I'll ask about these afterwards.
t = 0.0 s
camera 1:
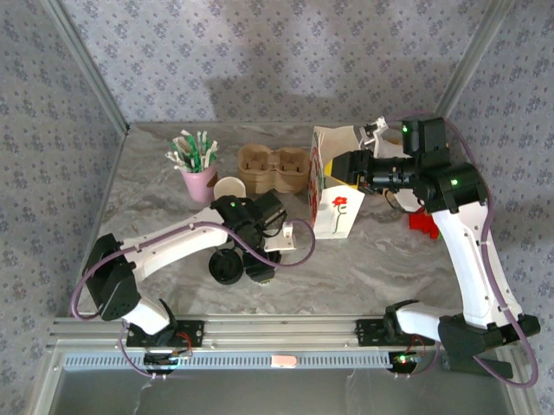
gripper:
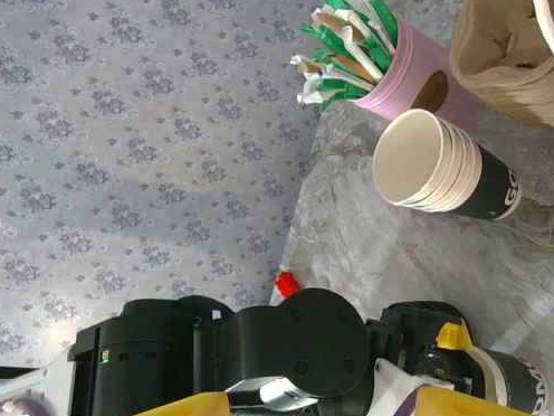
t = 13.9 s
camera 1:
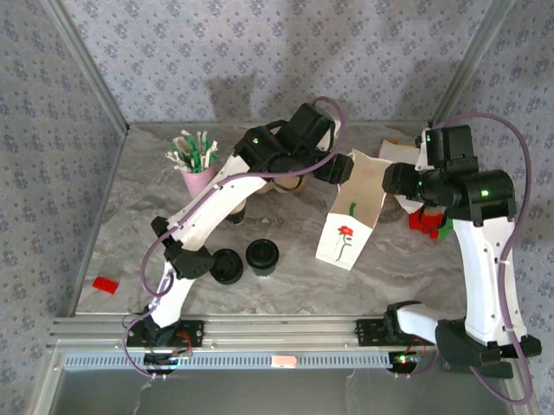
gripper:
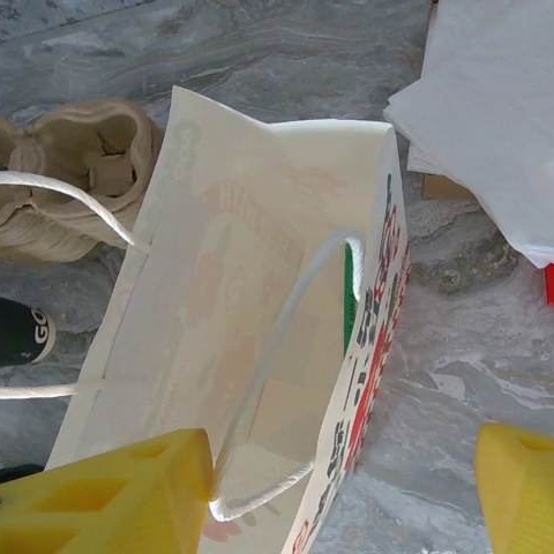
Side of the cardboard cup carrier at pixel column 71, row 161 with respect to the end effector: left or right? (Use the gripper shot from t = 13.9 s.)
left
